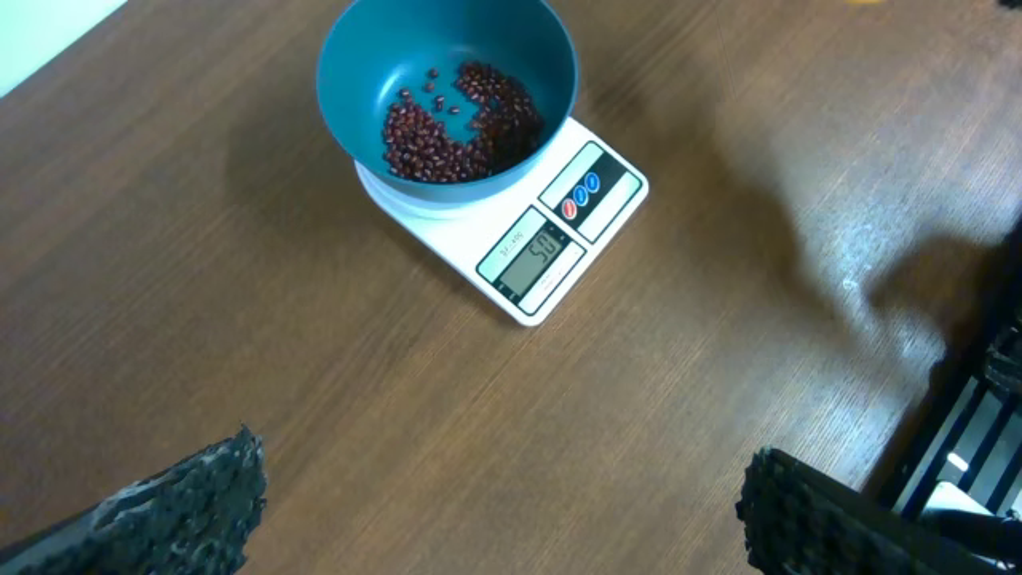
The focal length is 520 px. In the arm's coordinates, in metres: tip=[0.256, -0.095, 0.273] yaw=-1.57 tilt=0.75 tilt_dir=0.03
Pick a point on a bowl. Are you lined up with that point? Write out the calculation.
Bowl: pixel (395, 39)
Where the gripper would land if lowered straight down: (520, 451)
Gap right in the picture ≈ -0.093 m
Gap up in the picture ≈ 0.293 m
Picture right, in the arm's axes = (cos(yaw), sin(yaw)) = (cos(-1.57), sin(-1.57)) = (0.001, -1.000)
Picture up, in the arm's axes = (-sin(yaw), cos(yaw)) = (1.000, 0.001)
Move = gap right × picture right + gap up × picture up = -0.093 × (0.001, -1.000) + 0.293 × (1.000, 0.001) = (0.293, 0.093) m
Goal = tip + move = (0.256, -0.095) + (0.293, 0.093) = (0.549, -0.002) m
Distance to move = √(0.293² + 0.093²) = 0.307 m
Lined up (within 0.02 m)? 0.307 ≥ 0.02, so no
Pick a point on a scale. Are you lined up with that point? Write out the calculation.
Scale: pixel (522, 238)
Where the gripper would land if lowered straight down: (520, 451)
Gap right in the picture ≈ 0.002 m
Gap up in the picture ≈ 0.154 m
Picture right, in the arm's axes = (cos(yaw), sin(yaw)) = (cos(-1.57), sin(-1.57)) = (0.001, -1.000)
Picture up, in the arm's axes = (-sin(yaw), cos(yaw)) = (1.000, 0.001)
Move = gap right × picture right + gap up × picture up = 0.002 × (0.001, -1.000) + 0.154 × (1.000, 0.001) = (0.154, -0.002) m
Goal = tip + move = (0.256, -0.095) + (0.154, -0.002) = (0.410, -0.097) m
Distance to move = √(0.154² + (-0.002)²) = 0.154 m
Lined up (within 0.02 m)? 0.154 ≥ 0.02, so no
